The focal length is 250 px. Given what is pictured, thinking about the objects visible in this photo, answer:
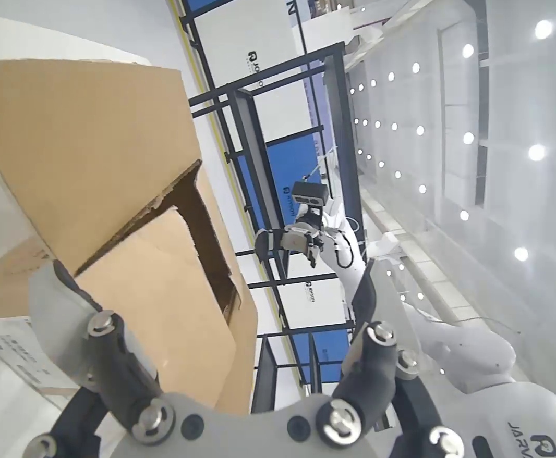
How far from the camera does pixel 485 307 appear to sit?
4.10 metres

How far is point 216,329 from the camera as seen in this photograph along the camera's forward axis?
1.009 ft

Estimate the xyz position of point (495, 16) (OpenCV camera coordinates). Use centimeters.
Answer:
(277.2, -270.2, 329.5)

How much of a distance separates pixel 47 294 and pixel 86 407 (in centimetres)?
4.0

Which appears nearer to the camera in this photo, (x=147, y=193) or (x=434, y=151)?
(x=147, y=193)

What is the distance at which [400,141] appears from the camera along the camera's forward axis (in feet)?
17.39

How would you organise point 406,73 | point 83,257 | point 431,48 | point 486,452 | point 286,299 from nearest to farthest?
point 83,257, point 486,452, point 286,299, point 431,48, point 406,73

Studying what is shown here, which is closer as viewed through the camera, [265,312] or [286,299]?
[265,312]

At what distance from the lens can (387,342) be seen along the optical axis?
0.08 metres

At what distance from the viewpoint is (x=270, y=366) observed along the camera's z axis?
1791 mm

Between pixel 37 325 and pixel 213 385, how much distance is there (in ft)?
0.87

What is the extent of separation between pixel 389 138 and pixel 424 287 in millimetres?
3033

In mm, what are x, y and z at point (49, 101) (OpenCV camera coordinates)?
(-137, -79, 135)

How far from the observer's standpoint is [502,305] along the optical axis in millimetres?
3968

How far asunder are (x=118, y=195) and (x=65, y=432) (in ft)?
0.57

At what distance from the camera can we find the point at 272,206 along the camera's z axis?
3.733 ft

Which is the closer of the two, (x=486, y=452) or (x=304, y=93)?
(x=486, y=452)

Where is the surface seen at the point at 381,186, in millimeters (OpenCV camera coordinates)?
(2272, -933, 5869)

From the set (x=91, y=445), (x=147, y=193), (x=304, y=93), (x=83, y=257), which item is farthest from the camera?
(x=304, y=93)

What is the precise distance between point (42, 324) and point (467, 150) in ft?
17.44

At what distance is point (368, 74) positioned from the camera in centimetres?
537.9

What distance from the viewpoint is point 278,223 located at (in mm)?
1217

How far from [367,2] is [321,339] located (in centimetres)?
491.8
